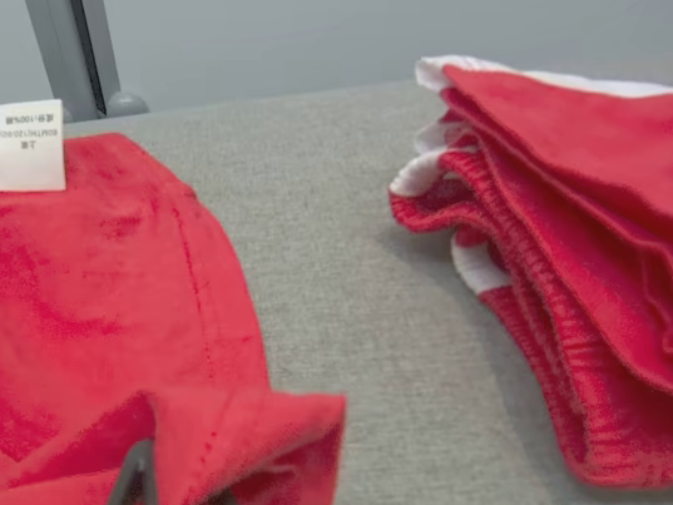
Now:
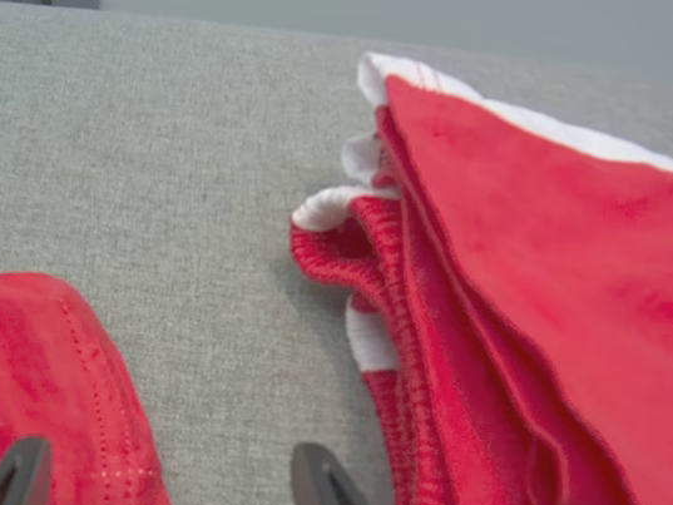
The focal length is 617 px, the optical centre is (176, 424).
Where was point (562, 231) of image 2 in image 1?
[616, 145]
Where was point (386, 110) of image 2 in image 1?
[449, 89]
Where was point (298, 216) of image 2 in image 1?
[395, 185]
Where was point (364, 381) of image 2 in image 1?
[481, 301]
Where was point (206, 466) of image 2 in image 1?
[367, 382]
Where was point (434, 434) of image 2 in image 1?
[559, 287]
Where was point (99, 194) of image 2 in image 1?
[221, 220]
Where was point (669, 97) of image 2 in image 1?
out of view
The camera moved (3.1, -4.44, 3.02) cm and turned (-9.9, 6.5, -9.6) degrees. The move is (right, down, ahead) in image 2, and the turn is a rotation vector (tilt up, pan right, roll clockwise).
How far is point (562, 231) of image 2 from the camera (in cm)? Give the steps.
In image 1: (616, 145)
Lens distortion: too large to triangulate
Estimated depth ≈ 14.3 cm
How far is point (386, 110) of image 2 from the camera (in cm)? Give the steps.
In image 1: (449, 89)
Lens distortion: small
Corrected for the turn = (449, 89) rotated by (9.9, -6.5, 9.6) degrees = (457, 8)
Disparity in y = 8 − 110 = -102 px
Pixels from centre = 8 − 424 = -416 px
Depth = (focal length × move down − pixels from centre × move ahead) ÷ disparity = (617 × (-4.44) − (-416) × 3.02) ÷ (-102) = (-2739.48 − (-1256.32)) ÷ (-102) = -1483.16 ÷ (-102) = 14.5 cm
